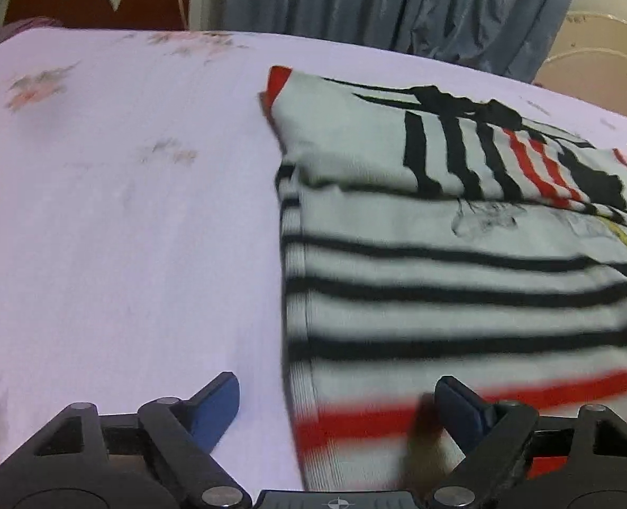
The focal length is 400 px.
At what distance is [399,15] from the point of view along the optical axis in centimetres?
139.7

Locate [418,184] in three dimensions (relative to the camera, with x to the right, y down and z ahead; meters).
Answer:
(0.070, -0.048, 0.257)

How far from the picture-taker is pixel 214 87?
1.184 feet

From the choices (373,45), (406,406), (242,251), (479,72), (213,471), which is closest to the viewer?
(213,471)

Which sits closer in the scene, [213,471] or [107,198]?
[213,471]

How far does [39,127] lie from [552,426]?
0.397 meters

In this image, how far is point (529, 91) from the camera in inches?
23.38

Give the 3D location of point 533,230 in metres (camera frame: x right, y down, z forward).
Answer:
(0.154, -0.020, 0.248)

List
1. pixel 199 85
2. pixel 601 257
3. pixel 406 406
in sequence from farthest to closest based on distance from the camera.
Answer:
1. pixel 199 85
2. pixel 601 257
3. pixel 406 406

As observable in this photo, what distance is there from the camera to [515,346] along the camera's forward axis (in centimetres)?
16.7

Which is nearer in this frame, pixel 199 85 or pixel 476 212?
pixel 476 212

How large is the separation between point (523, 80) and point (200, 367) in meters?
1.778

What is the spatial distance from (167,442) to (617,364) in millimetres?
219

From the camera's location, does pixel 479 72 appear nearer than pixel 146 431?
No

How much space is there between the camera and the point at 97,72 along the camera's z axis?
38.2 cm

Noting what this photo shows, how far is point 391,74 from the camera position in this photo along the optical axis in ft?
1.581

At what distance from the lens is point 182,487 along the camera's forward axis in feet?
0.204

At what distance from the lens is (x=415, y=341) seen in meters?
0.162

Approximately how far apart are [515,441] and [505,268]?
0.157 meters

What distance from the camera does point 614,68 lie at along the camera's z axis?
4.782 ft

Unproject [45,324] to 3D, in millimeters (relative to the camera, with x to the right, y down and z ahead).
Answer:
(-121, 28, 145)

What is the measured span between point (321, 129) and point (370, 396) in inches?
8.41

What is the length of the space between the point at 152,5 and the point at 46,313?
1661mm
